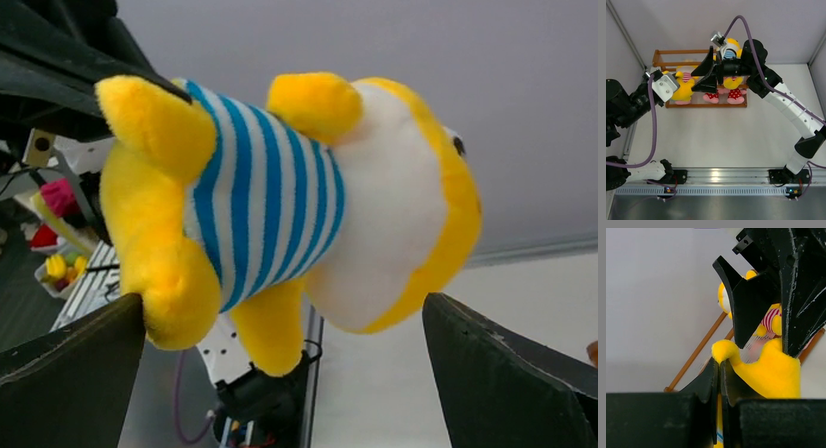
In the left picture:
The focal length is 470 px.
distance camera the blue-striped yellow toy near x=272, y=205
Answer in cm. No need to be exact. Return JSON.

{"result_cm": 15}

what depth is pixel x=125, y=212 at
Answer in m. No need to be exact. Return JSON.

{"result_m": 0.14}

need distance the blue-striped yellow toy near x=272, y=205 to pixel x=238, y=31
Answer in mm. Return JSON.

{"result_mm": 518}

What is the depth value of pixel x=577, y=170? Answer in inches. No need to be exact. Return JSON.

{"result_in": 26}

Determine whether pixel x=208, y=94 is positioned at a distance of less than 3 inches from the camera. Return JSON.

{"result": false}

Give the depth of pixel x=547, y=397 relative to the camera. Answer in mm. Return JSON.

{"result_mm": 77}

